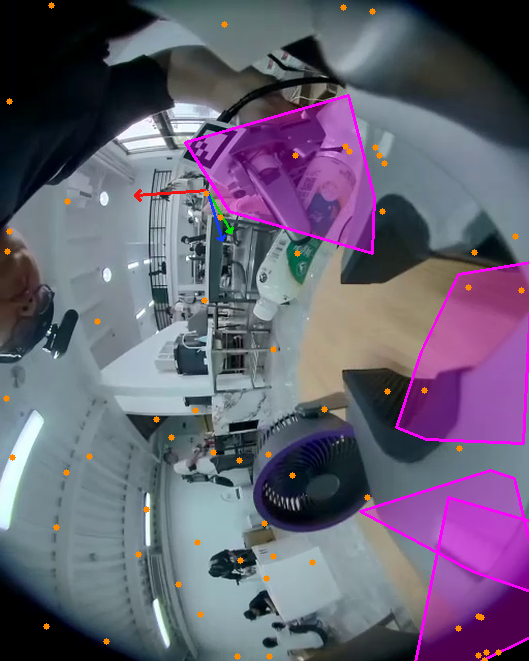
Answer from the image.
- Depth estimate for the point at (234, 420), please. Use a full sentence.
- The camera sees the point at (234, 420) at a depth of 1.9 m.
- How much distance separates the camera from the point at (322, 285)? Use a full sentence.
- The point at (322, 285) lies at roughly 0.3 m from the camera.
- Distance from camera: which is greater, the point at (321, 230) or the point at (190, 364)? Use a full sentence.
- When the point at (321, 230) and the point at (190, 364) are compared by camera distance, the farther is the point at (190, 364).
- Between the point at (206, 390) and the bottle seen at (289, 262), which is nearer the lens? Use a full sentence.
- Between the bottle seen at (289, 262) and the point at (206, 390), the lens is nearest to the bottle seen at (289, 262).
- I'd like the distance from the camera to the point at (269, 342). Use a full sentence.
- The distance from the camera to the point at (269, 342) is 2.2 m.
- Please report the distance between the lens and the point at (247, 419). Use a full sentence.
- The camera is separated from the point at (247, 419) by 1.9 m.
